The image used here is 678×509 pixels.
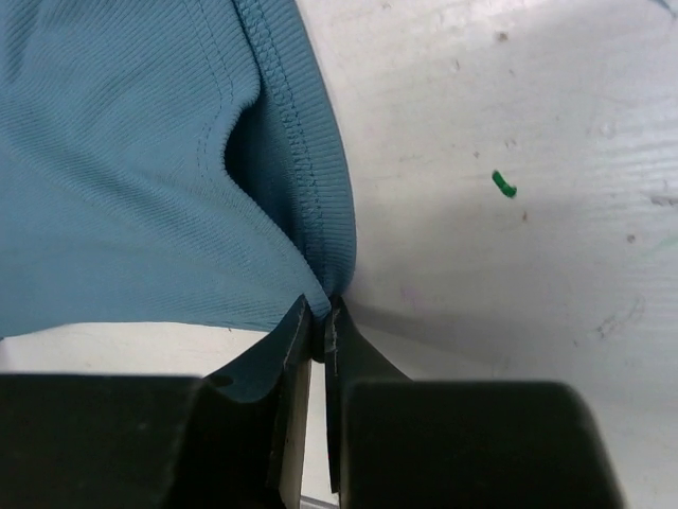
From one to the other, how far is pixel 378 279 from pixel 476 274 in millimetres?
31

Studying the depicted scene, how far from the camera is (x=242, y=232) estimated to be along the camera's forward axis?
15.0 cm

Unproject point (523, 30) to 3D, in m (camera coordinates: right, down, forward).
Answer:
(0.041, -0.051, 0.091)

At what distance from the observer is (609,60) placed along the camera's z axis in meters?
0.087

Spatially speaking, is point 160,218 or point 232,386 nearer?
point 232,386

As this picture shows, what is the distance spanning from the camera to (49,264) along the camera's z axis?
0.759 ft

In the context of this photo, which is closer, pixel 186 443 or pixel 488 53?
pixel 186 443

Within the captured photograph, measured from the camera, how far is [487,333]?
0.127m

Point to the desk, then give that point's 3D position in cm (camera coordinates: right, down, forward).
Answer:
(509, 106), at (4.1, -3.7, 9.9)

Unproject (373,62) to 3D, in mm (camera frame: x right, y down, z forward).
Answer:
(9, -52, 108)

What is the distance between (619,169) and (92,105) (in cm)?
17.8

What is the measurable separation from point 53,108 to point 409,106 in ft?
0.501

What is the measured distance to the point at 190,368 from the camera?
0.696 ft

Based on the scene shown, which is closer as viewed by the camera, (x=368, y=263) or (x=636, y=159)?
(x=636, y=159)

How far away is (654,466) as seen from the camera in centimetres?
12.1

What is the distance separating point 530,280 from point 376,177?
0.052 meters

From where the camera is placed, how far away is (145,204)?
16.7 centimetres

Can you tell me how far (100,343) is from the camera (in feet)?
0.801
